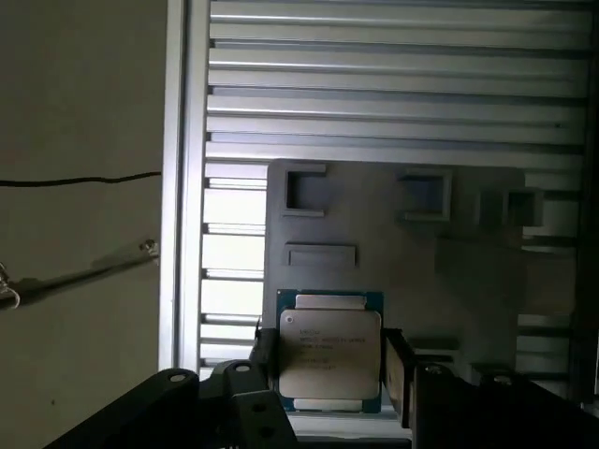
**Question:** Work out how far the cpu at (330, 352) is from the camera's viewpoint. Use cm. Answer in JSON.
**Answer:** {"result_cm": 15.3}

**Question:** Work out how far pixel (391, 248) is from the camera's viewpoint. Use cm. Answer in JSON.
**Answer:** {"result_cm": 31.3}

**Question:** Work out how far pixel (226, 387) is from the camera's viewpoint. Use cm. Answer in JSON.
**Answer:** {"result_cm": 10.8}

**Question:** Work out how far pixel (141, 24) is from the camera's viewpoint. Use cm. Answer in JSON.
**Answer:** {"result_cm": 114.9}

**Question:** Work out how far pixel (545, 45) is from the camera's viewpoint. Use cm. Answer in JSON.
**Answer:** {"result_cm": 30.9}

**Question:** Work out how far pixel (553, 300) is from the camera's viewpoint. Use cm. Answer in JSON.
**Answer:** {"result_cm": 17.4}

